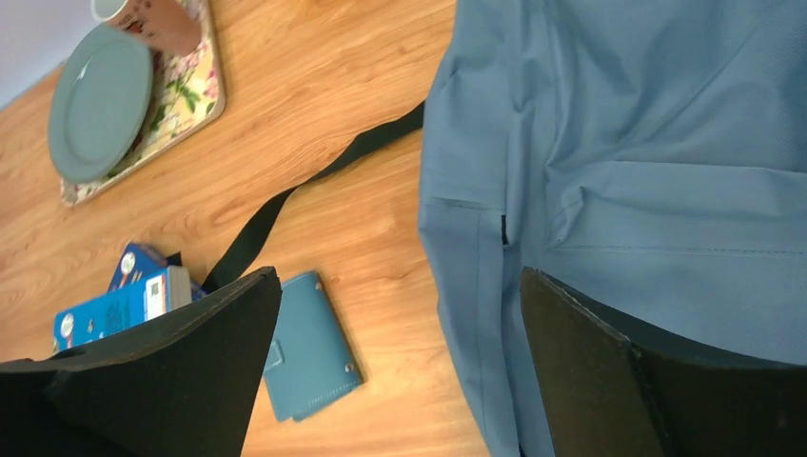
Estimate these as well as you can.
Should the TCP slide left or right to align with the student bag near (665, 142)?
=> In this image, the student bag near (665, 142) sits on the gripper's right.
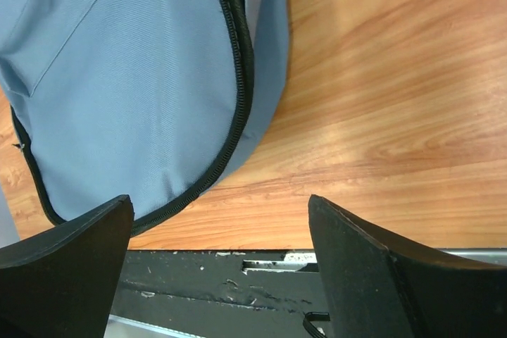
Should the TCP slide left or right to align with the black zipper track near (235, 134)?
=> In this image, the black zipper track near (235, 134) sits on the gripper's right.
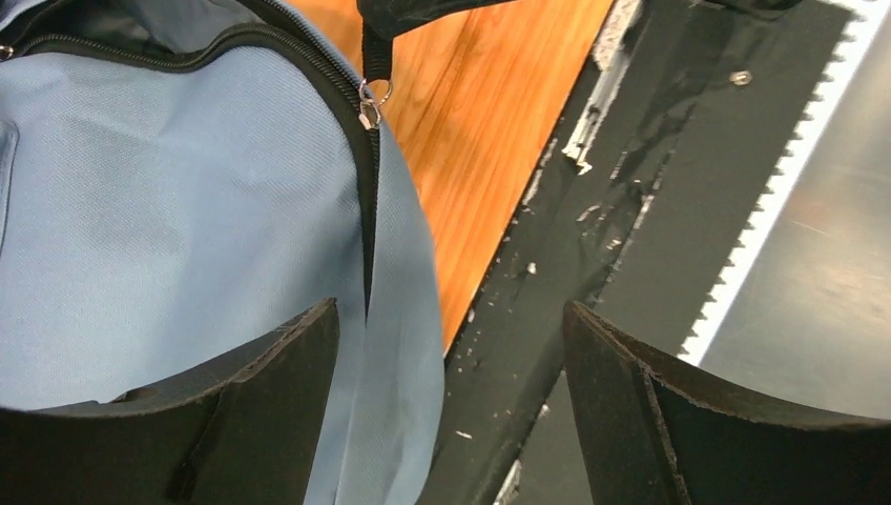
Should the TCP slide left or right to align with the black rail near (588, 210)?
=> In this image, the black rail near (588, 210) sits on the gripper's right.
